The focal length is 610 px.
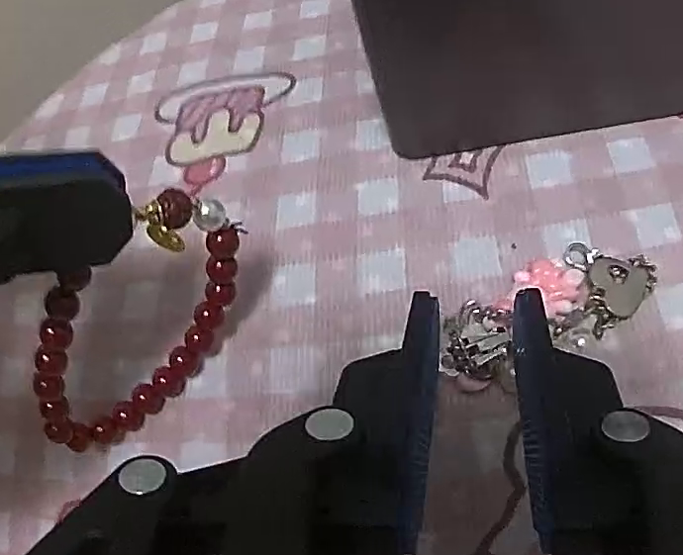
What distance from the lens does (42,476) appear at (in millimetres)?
156

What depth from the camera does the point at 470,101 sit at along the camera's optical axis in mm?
154

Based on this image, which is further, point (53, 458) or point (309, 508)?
point (53, 458)

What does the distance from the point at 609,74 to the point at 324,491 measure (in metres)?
0.128

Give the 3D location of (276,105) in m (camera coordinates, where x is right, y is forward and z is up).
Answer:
(-0.023, 0.202, 0.057)

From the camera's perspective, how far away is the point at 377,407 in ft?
0.296

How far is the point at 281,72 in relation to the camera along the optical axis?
0.210 meters

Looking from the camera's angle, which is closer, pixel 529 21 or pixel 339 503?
pixel 339 503

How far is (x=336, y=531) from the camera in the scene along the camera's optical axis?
2.95 inches

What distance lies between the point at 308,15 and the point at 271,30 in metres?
0.016

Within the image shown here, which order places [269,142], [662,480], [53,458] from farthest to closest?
[269,142] > [53,458] > [662,480]

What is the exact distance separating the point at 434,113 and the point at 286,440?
0.350 feet

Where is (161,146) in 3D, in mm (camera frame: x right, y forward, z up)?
(-65, 207, 43)

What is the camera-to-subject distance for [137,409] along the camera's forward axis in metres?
0.154

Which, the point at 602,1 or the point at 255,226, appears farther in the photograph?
the point at 255,226

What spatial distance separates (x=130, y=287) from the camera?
18.0 cm

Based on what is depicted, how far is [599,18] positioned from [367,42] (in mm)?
58

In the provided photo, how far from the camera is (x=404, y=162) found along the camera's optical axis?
176 millimetres

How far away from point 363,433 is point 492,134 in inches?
4.31

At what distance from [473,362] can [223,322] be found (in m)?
0.068

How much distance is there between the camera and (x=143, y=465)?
0.079m

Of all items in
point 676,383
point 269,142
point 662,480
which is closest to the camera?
point 662,480

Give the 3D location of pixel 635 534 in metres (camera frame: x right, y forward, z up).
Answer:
(0.033, 0.064, -0.033)
